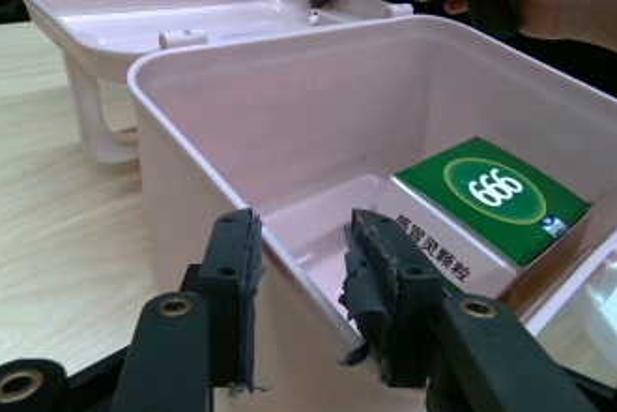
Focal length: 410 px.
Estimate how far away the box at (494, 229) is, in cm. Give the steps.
True size ~ 8.0 cm
Edge pixels: (405, 170), (545, 263)
Apparent size = sqrt((545 - 405)**2 + (263 - 170)**2) = 168 px
Distance = focal length * true size / apparent size = 410 * 8.0 / 168 = 19.5 cm
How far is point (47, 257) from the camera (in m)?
0.239
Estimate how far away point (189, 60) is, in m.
0.174
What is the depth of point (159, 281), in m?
0.225
